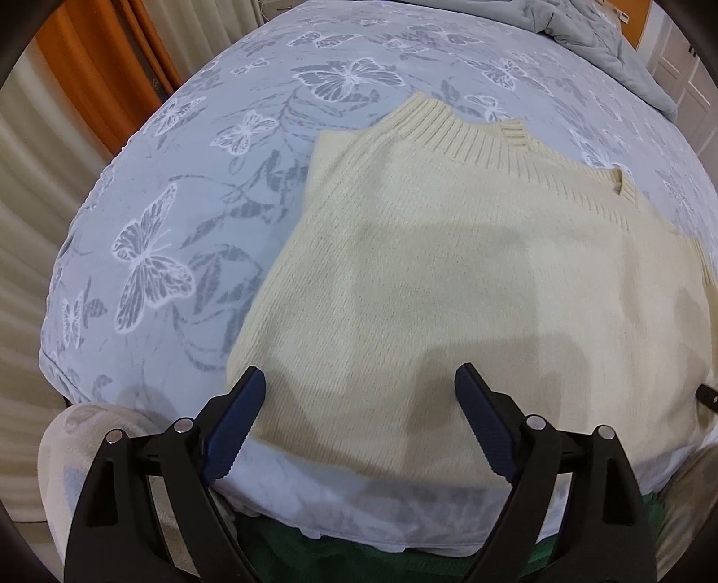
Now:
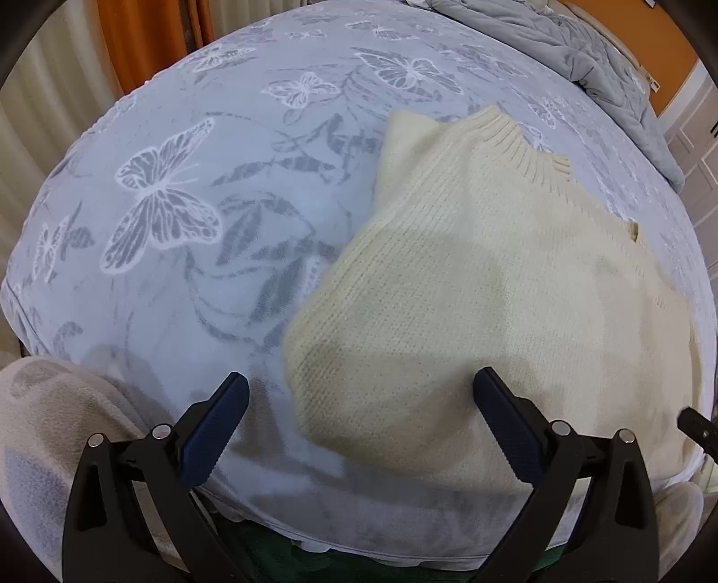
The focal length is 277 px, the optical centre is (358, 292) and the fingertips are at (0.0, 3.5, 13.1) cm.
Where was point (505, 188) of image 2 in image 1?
[429, 181]
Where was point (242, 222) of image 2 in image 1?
[207, 274]
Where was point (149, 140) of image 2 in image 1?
[130, 213]
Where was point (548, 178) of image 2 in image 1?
[485, 154]
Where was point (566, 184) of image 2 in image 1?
[513, 153]
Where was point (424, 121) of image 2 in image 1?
[341, 137]
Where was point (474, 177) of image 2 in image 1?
[391, 183]
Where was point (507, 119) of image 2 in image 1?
[434, 103]
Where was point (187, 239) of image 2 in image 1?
[171, 296]
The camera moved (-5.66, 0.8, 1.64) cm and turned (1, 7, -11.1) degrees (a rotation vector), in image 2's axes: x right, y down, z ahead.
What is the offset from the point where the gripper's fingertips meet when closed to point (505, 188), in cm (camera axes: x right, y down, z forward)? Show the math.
In image 1: (429, 181)
Lens distortion: too large to triangulate
Depth ≈ 14.6 cm
Right of the camera ≈ 9.1 cm
Down from the camera ≈ -6.5 cm
From the fingertips = (right, down, depth) - fingertips = (9.1, -6.5, 14.6) - (0.0, 3.5, 13.1) = (9.1, -10.0, 1.5) cm
Would closing now pinch that exact spot? no
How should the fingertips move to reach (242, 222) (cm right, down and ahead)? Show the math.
In image 1: (207, 274)
Lens distortion: too large to triangulate
Depth ≈ 14.4 cm
Right of the camera ≈ -6.5 cm
Down from the camera ≈ -4.0 cm
From the fingertips = (right, down, depth) - fingertips = (-6.5, -4.0, 14.4) - (0.0, 3.5, 13.1) = (-6.5, -7.5, 1.3) cm
Would closing now pinch that exact spot? no
